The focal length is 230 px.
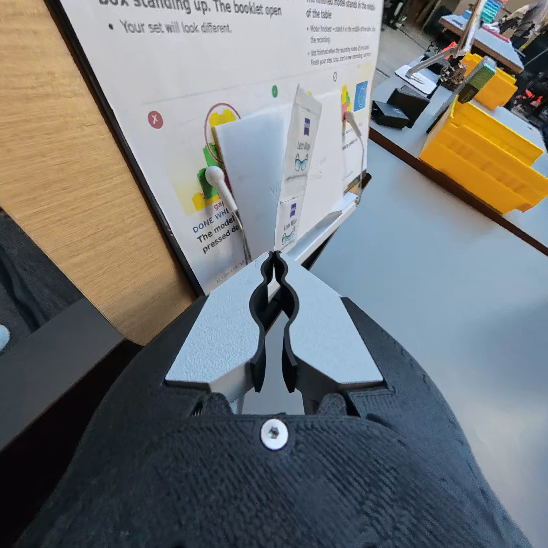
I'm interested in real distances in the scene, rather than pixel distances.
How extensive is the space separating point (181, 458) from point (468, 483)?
0.058 metres

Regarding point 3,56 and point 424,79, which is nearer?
point 3,56

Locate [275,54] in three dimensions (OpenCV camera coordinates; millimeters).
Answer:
(1, -133, 140)

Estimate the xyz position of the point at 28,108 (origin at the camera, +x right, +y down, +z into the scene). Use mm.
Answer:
(-78, -52, 73)

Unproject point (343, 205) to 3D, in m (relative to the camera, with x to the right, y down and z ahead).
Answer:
(0.079, -0.079, 0.262)

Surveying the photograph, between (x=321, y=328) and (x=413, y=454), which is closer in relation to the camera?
(x=413, y=454)

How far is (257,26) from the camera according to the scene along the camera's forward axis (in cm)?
12.5

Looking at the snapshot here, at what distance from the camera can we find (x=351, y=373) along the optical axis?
0.217 feet

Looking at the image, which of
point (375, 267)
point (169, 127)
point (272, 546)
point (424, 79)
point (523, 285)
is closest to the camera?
point (272, 546)

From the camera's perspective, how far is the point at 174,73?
0.101 m

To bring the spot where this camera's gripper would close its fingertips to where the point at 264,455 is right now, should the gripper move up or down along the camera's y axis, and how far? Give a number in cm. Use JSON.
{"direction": "down", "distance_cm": 5.1}

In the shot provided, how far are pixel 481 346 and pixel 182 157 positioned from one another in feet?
1.570

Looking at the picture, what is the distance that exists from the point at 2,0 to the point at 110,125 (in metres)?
0.034

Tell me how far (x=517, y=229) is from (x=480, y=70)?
40.7cm

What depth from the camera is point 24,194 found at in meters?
0.078

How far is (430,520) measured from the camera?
0.039m

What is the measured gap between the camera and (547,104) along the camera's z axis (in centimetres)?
440.6

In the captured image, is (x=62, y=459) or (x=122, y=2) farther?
(x=62, y=459)

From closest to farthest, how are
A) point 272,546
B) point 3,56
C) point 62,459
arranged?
point 272,546, point 3,56, point 62,459

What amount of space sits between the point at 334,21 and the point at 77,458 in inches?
10.79

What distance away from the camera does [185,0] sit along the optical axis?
97 mm

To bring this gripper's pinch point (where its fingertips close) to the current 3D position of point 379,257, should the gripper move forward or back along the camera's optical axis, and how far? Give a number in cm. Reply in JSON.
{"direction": "forward", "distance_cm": 24.3}

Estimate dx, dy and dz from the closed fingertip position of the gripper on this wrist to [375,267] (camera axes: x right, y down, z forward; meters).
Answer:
(0.167, 0.003, 0.227)

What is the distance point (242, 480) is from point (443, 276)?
0.492m

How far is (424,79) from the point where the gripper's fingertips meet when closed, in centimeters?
134.9

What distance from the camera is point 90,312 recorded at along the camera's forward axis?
0.229 meters

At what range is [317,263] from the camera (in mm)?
347
